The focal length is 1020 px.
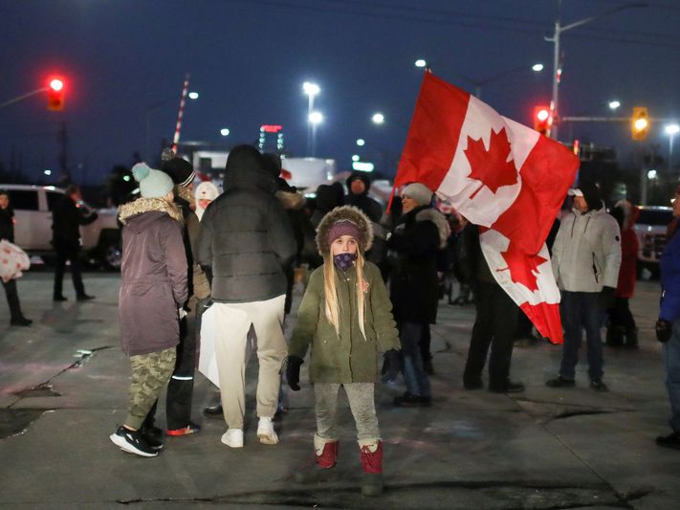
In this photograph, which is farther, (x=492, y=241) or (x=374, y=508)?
(x=492, y=241)

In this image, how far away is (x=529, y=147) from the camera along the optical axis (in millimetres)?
8209

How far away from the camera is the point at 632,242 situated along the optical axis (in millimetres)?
12256

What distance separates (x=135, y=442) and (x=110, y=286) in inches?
515

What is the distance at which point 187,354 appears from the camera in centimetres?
723

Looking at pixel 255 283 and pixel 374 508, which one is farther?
pixel 255 283

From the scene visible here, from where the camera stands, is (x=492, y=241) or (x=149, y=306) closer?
(x=149, y=306)

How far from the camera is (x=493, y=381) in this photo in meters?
9.02

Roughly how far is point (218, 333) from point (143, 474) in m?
1.19

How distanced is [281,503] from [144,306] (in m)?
1.69

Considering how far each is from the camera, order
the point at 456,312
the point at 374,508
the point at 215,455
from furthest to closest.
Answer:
1. the point at 456,312
2. the point at 215,455
3. the point at 374,508

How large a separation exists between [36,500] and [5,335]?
22.5ft

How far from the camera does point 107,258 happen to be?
2435 centimetres

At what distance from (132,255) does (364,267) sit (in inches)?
63.6

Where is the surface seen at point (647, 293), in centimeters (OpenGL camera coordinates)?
(635, -79, -2102)

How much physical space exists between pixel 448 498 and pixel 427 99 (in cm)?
341

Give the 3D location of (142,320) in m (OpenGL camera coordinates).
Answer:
(-1.28, -0.42, -6.64)

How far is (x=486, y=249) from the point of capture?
8806mm

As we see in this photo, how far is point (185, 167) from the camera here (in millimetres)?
7322

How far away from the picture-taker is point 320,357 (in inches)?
238

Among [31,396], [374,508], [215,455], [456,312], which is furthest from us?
[456,312]

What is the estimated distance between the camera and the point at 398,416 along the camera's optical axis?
315 inches

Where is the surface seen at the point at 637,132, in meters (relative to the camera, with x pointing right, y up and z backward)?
(9.88, 4.07, -33.73)
